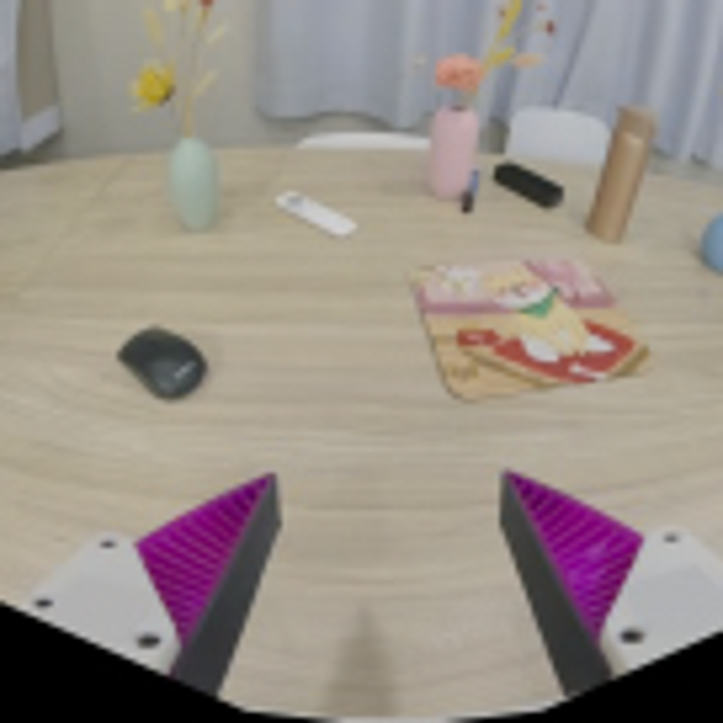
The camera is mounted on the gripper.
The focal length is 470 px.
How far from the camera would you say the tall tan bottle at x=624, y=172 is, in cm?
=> About 54.8 cm.
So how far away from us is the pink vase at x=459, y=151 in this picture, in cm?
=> Looks like 62.2 cm.
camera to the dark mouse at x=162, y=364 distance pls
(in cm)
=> Its depth is about 40.1 cm.
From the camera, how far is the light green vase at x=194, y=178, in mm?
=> Somewhere near 530 mm.
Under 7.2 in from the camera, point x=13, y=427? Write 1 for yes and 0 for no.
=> 0
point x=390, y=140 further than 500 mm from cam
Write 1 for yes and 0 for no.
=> 1
